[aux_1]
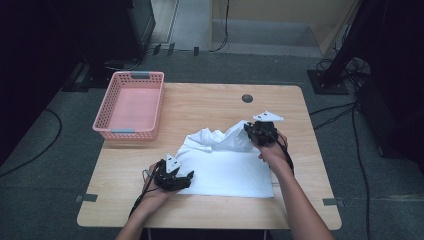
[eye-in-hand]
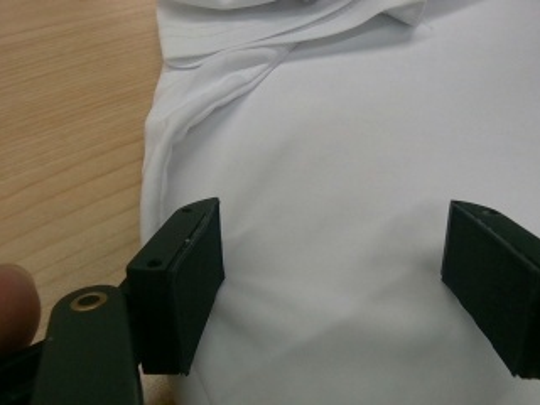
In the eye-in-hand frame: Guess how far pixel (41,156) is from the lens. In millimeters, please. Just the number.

135

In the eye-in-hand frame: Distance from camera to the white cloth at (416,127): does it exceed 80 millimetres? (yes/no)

Yes

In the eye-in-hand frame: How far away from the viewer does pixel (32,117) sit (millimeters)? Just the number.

145

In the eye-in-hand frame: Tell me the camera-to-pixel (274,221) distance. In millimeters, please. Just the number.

100

